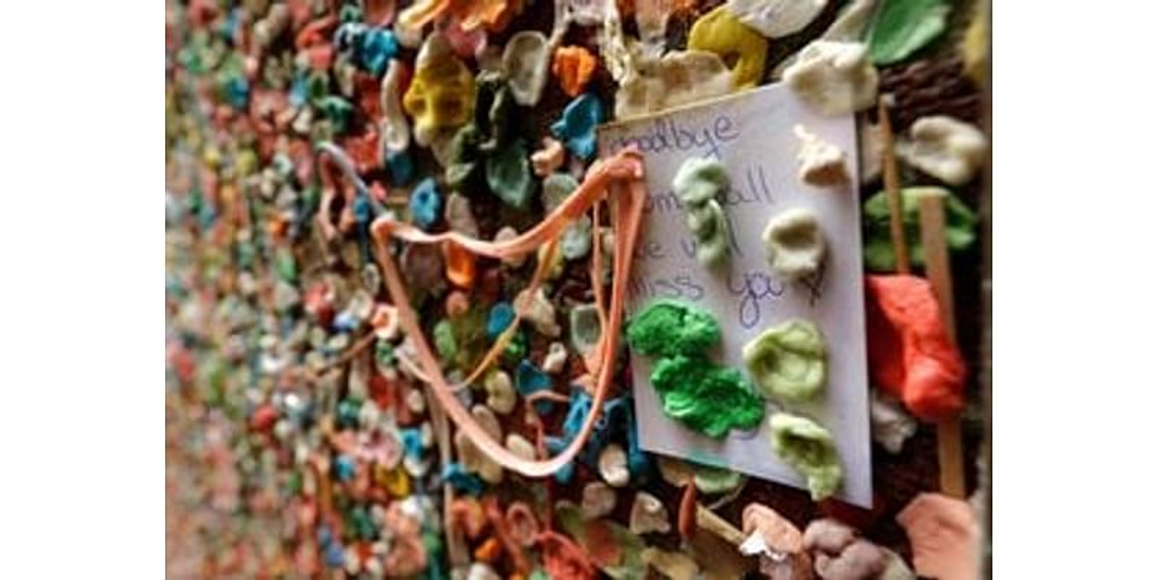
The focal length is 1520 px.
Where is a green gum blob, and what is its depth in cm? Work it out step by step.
Location: (706, 395)
Edges: (652, 371), (761, 418)
Size in the image = sqrt((761 - 652)^2 + (418 - 371)^2) = 119 px
Physical size ≈ 4.3 cm
Depth = focal length * physical size / size in the image = 1520 * 4.3 / 119 = 54.9 cm
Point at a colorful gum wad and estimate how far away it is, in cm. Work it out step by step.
Location: (913, 347)
Edges: (883, 276), (942, 418)
Size in the image = sqrt((942 - 883)^2 + (418 - 276)^2) = 154 px
Physical size ≈ 4.9 cm
Depth = focal length * physical size / size in the image = 1520 * 4.9 / 154 = 48.4 cm
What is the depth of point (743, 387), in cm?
53.4
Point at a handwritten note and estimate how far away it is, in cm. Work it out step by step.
Location: (749, 271)
Edges: (717, 100), (798, 486)
Size in the image = sqrt((798 - 717)^2 + (486 - 100)^2) = 394 px
Physical size ≈ 13.7 cm
Depth = focal length * physical size / size in the image = 1520 * 13.7 / 394 = 52.9 cm
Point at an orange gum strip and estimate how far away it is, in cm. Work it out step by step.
Location: (519, 247)
Edges: (449, 415), (626, 151)
Size in the image = sqrt((626 - 449)^2 + (415 - 151)^2) = 318 px
Physical size ≈ 12.3 cm
Depth = focal length * physical size / size in the image = 1520 * 12.3 / 318 = 58.8 cm
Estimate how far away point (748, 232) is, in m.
0.529
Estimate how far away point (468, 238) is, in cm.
65.2
